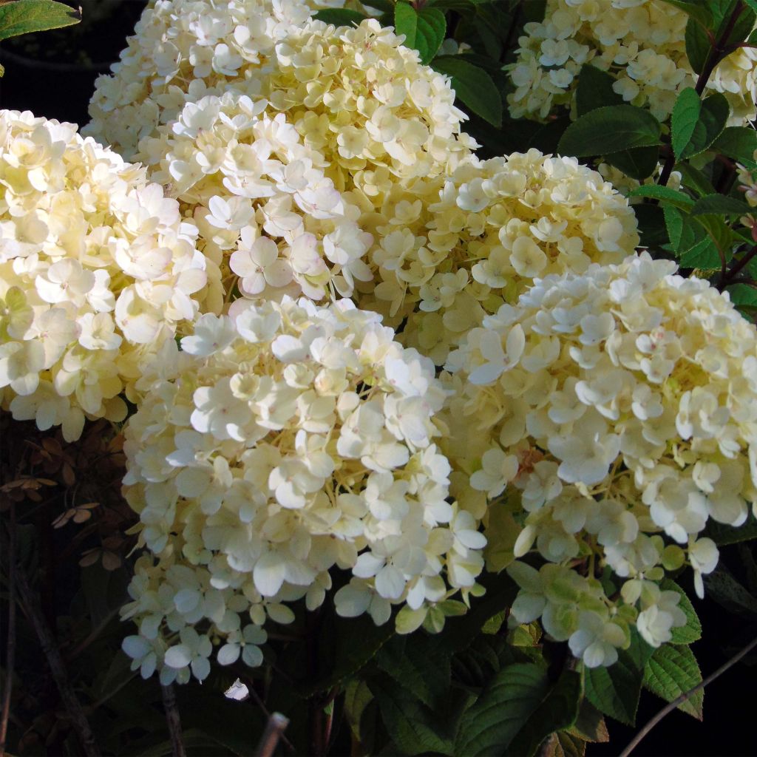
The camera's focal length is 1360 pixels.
Prompt: What's the depth of the green leaf located at (610,131) in this frame, in m?
Response: ~0.811 m

